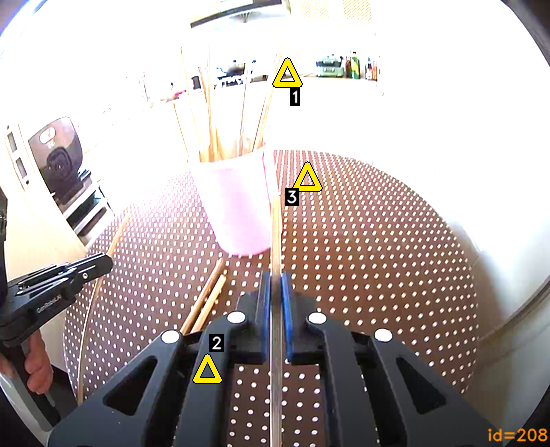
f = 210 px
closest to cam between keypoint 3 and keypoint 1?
Keypoint 3 is nearer.
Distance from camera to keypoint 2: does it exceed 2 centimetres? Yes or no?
Yes
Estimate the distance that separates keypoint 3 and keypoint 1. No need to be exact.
approx 194 centimetres
